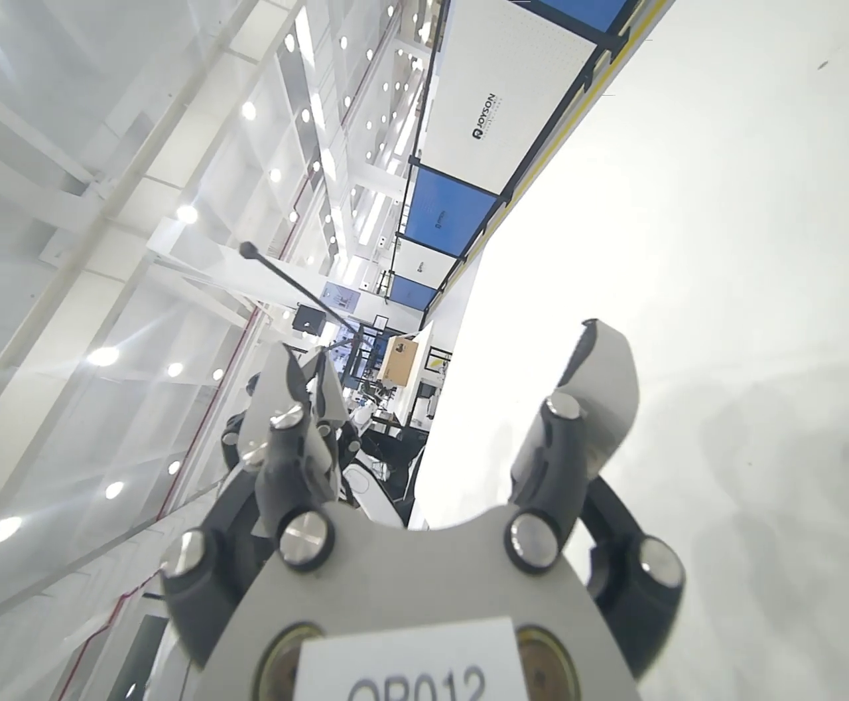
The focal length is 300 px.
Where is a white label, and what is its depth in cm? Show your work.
Pixel: (417, 663)
Opposite edges: (299, 658), (519, 658)
Size in the image = 519 - 299 = 220 px
Real size ≈ 3.1 cm
Distance = focal length × real size / size in the image = 300 × 3.1 / 220 = 4.2 cm
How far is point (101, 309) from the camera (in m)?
2.96
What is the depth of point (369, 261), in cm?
566.9
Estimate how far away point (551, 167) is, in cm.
46.2
